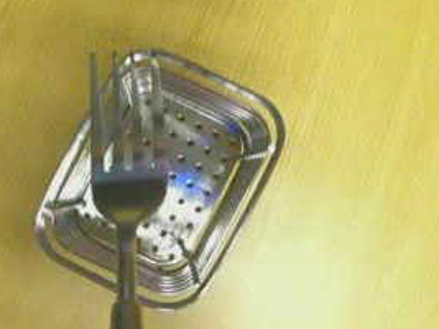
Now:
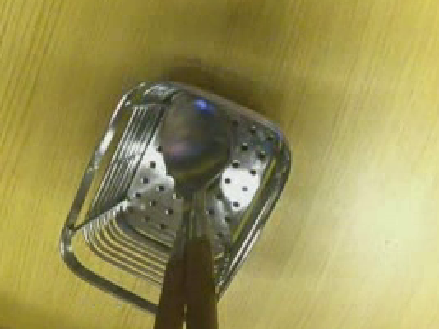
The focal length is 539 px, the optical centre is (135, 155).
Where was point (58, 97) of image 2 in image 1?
[13, 97]
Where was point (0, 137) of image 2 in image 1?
out of view
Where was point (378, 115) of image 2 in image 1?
[333, 123]
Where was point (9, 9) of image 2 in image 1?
out of view
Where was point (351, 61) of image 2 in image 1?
[307, 72]
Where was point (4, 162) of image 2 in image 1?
out of view
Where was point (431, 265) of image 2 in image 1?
[387, 268]
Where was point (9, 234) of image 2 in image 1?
out of view
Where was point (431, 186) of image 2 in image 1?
[384, 191]
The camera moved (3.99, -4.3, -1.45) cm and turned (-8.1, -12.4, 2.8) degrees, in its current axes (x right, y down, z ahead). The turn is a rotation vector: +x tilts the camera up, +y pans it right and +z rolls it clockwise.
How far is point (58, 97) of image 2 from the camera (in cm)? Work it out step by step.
In image 1: (13, 97)
Lens distortion: too large to triangulate
Estimated depth ≈ 32.4 cm
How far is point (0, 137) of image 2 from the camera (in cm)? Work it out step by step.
In image 1: out of view, so can't triangulate
Estimated depth ≈ 33.7 cm
